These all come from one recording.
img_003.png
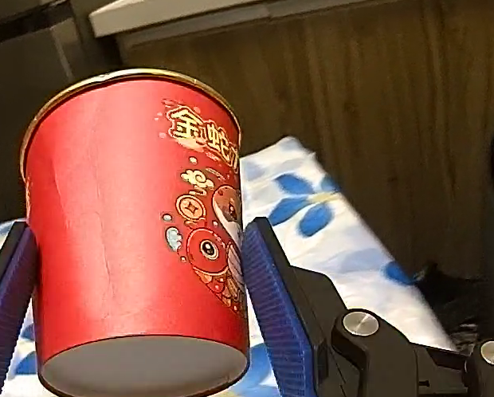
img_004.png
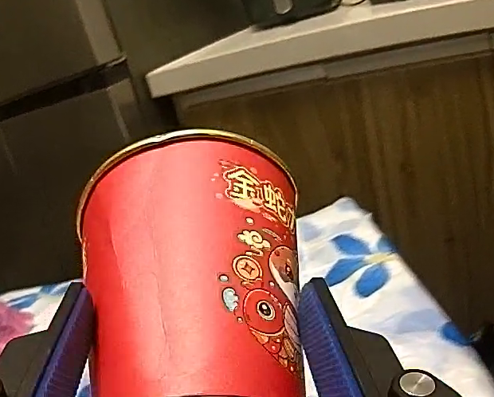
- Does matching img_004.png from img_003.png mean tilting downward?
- No
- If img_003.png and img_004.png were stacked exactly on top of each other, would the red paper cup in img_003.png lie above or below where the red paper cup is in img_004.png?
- Above
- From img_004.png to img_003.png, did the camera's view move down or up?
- Down
